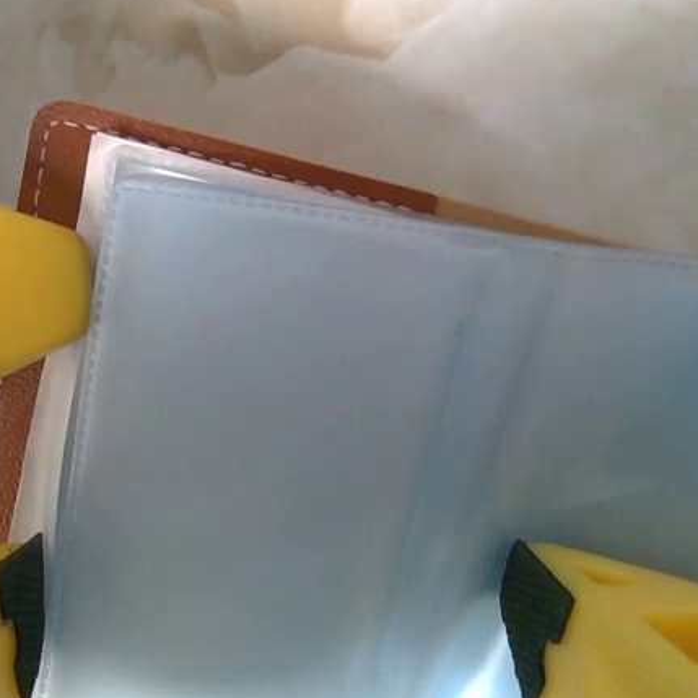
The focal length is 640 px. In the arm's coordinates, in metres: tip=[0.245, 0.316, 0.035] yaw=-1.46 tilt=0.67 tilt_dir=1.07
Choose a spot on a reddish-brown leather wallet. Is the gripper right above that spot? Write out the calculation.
Reddish-brown leather wallet: at (61, 205)
Spot straight below the gripper: (301, 557)
Offset right in the picture ≈ -0.052 m
Offset up in the picture ≈ 0.058 m
Picture right, in the arm's axes = (cos(yaw), sin(yaw)) = (cos(-1.46), sin(-1.46)) = (0.111, -0.994)
Picture up, in the arm's axes = (-sin(yaw), cos(yaw)) = (0.994, 0.111)
Move = offset right · picture right + offset up · picture up = -0.052 · (0.111, -0.994) + 0.058 · (0.994, 0.111) = (0.052, 0.058) m
Target = tip + move = (0.245, 0.316) + (0.052, 0.058) = (0.297, 0.374) m
Length of the move = √(0.052² + 0.058²) = 0.078 m
Lined up (within 0.02 m)? 0.078 ≥ 0.02, so no
